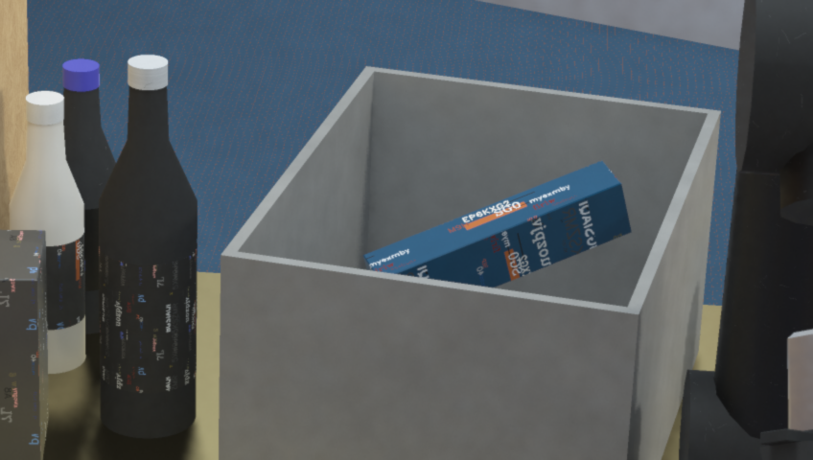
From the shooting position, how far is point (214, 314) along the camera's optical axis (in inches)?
91.34

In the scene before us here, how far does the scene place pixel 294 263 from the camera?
74.85 inches

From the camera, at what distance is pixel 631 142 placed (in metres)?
2.222

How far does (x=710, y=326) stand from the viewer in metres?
2.337

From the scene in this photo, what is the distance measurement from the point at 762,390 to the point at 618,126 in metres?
0.437

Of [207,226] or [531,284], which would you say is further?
[207,226]

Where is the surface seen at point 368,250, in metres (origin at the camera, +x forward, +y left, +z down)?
(2.321, 0.033, 0.018)

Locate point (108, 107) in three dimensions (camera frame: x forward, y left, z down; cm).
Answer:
(512.8, 56.7, -23.3)

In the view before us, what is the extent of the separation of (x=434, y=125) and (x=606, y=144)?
5.75 inches

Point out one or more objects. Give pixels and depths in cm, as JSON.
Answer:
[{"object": "bottle", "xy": [62, 223], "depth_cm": 215.7}]

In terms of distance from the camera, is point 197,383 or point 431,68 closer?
point 197,383

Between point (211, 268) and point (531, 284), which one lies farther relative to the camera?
point (211, 268)

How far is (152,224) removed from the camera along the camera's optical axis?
2040 mm

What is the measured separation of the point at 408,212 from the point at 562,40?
3305 millimetres

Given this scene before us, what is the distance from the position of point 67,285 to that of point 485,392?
1.443 ft

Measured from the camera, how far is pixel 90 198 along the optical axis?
2.227 metres

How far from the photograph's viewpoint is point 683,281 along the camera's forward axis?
209.6 centimetres

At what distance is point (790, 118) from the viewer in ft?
4.385
